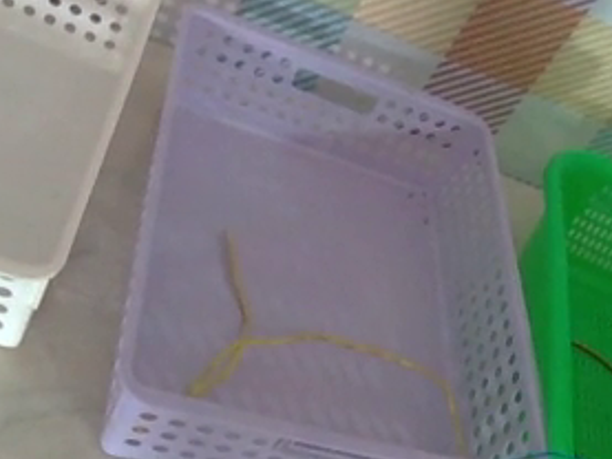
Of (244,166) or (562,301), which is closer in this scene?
(562,301)

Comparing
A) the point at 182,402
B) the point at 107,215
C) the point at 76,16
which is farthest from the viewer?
the point at 76,16

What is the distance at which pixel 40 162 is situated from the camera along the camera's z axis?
1.918 feet

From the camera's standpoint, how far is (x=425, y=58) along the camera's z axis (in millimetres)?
757

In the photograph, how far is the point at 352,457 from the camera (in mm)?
446

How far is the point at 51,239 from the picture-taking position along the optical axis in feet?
1.79

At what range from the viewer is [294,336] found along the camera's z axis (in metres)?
0.54

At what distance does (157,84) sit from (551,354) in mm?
360

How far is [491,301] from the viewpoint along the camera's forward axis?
597 mm

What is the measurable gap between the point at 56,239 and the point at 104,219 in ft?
0.14

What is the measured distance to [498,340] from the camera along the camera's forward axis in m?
0.57

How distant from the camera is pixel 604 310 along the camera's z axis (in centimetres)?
73.7

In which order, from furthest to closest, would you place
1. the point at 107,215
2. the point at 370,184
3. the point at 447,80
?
the point at 447,80, the point at 370,184, the point at 107,215

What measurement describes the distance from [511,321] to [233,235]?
0.660ft

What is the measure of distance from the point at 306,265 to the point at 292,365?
0.09 meters

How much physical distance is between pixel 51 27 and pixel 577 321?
47.0 centimetres

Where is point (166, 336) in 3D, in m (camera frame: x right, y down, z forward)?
(-0.084, 0.066, 0.536)

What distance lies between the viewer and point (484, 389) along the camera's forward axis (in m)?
0.57

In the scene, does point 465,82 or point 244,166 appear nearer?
point 244,166

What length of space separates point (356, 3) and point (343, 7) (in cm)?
1.1

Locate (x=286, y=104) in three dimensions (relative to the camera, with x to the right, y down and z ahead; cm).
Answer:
(-1.4, -9.6, 69.3)

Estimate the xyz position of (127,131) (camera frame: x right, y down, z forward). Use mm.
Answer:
(-127, -69, 644)

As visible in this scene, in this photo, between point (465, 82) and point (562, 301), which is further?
point (465, 82)
